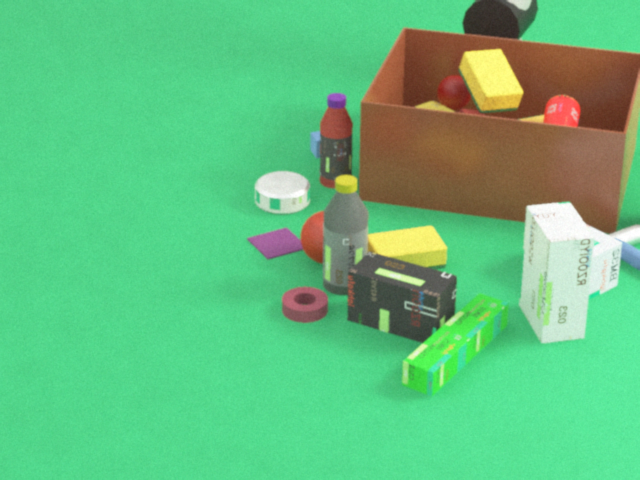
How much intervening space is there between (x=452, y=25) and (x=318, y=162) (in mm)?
630

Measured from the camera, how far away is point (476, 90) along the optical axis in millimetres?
2634

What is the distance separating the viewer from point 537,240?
7.358ft

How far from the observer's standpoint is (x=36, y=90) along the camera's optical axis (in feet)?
9.708

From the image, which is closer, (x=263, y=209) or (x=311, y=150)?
(x=263, y=209)

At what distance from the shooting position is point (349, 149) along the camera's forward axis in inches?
103.40

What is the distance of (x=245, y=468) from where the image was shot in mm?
2031

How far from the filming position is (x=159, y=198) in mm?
2618

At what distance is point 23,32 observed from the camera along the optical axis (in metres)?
3.183

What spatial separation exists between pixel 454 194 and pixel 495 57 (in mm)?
253

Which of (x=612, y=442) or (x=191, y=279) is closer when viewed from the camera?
(x=612, y=442)

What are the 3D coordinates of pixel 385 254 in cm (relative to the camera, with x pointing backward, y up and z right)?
(-240.4, -2.1, 9.4)

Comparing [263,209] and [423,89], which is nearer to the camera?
[263,209]

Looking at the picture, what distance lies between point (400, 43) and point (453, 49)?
0.092 meters

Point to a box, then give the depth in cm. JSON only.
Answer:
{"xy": [400, 297], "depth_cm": 225.2}

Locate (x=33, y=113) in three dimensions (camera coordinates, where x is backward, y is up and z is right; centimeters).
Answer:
(-287.8, 21.8, -49.4)

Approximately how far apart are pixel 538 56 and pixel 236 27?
70.8cm

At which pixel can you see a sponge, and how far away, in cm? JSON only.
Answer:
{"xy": [490, 81], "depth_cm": 262.7}

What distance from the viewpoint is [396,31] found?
3.198m
